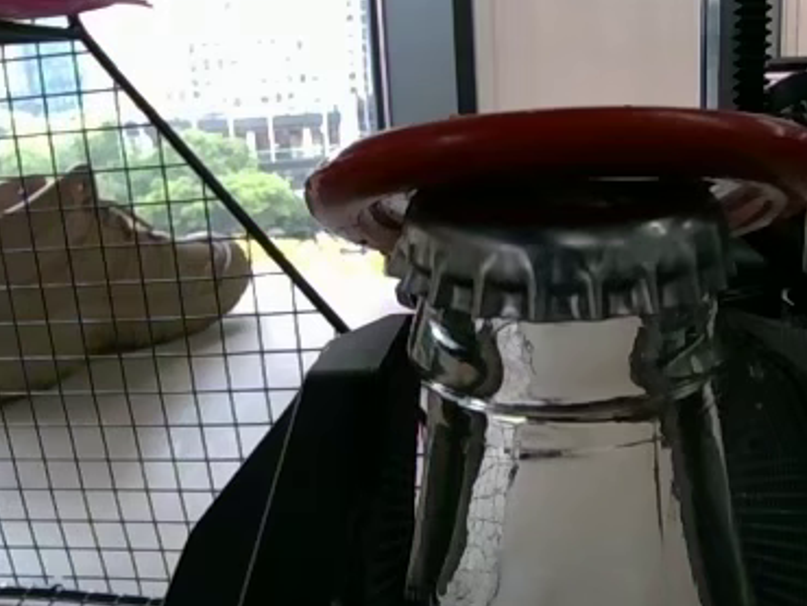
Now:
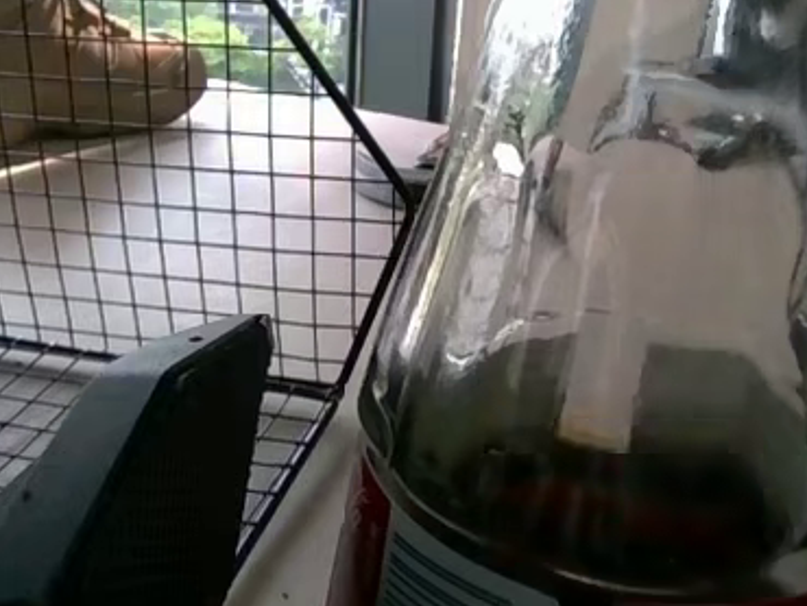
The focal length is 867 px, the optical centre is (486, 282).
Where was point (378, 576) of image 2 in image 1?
out of view
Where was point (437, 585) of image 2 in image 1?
out of view
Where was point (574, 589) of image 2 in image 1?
out of view
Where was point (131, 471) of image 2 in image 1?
on the gripper
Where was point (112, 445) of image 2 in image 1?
on the gripper
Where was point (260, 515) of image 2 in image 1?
out of view
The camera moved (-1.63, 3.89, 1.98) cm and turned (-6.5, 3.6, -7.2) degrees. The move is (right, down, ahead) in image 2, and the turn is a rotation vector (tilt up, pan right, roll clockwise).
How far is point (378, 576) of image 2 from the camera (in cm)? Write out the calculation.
Same point in image 1: out of view, so can't triangulate
Depth ≈ 7.2 cm
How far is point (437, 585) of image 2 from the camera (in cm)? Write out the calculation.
Same point in image 1: out of view, so can't triangulate
Depth ≈ 6.8 cm
